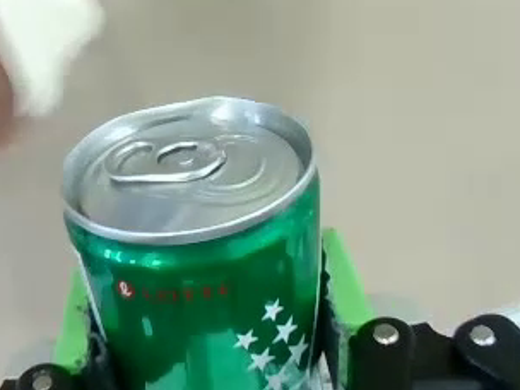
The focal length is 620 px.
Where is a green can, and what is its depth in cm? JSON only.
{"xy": [194, 197], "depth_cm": 11.3}
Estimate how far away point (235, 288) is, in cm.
10.8
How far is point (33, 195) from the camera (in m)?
0.449
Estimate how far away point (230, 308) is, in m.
0.109
